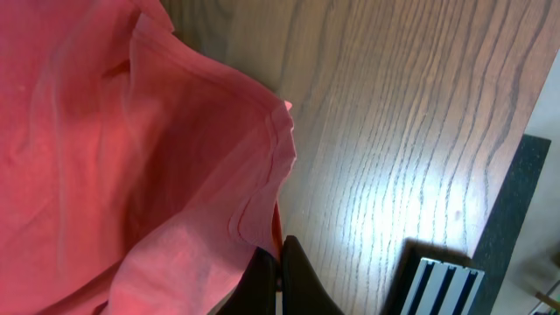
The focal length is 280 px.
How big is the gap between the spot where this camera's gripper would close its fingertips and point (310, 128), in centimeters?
17.1

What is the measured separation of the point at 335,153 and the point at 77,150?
0.750 ft

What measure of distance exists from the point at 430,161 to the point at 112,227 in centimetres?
30.0

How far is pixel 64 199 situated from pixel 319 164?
23.5cm

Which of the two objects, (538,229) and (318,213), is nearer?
(318,213)

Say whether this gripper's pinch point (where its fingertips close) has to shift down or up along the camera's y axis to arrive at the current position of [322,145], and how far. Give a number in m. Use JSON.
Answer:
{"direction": "up", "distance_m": 0.044}

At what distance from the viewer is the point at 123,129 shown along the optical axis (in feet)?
0.812

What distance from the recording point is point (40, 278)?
0.264 metres

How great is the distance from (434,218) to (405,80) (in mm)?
130

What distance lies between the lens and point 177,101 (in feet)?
0.807

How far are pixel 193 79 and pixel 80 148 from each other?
118 millimetres

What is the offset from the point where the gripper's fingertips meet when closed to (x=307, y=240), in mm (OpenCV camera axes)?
(29, 46, 178)

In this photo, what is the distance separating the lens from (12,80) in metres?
0.224

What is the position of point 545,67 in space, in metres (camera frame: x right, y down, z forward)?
(0.224, -0.074, 0.235)

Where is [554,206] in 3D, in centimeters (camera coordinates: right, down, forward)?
(97.4, 17.8, 99.1)

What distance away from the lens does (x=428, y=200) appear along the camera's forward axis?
0.261 meters

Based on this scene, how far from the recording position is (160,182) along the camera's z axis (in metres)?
0.257

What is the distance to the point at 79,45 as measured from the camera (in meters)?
0.225

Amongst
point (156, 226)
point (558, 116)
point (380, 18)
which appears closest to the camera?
point (380, 18)

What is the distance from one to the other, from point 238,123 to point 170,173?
7.8 centimetres

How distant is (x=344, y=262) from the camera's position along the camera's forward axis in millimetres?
275

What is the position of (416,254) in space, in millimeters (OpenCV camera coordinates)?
(128, 91, 261)

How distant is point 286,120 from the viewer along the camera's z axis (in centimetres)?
23.6

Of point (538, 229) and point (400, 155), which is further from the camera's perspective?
point (538, 229)

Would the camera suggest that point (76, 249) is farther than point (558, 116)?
No

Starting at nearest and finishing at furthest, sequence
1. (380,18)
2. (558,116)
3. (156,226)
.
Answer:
(380,18) < (156,226) < (558,116)

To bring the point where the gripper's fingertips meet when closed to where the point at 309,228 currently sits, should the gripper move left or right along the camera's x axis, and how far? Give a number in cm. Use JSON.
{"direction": "right", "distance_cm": 3.0}
